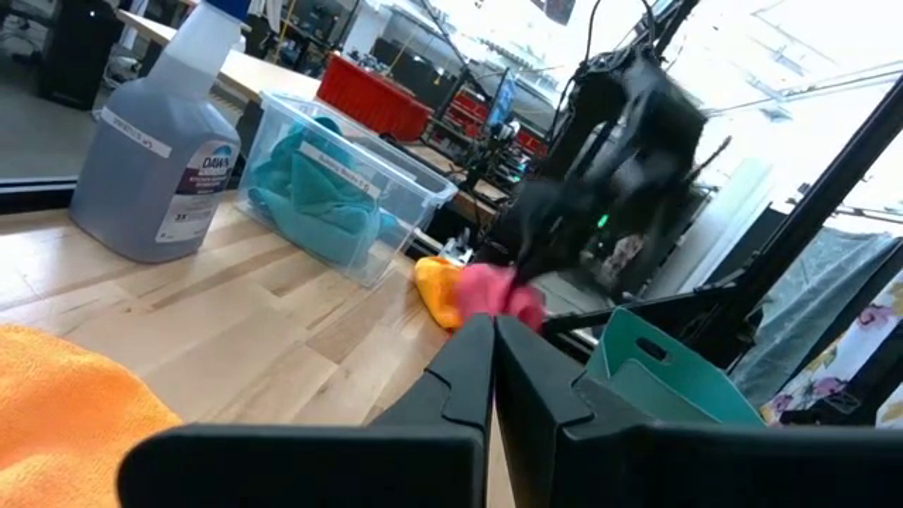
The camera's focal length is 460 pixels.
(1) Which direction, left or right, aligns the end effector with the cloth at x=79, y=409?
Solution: Easy: left.
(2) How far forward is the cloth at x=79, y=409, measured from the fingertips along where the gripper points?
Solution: 10.0 cm.
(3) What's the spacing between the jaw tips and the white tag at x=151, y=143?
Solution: Distance is 36.4 cm.
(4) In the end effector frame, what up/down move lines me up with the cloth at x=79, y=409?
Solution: Shift 10.2 cm down to line up.
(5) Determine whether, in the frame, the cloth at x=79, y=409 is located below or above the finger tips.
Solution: The cloth at x=79, y=409 appears below the finger tips in the frame.
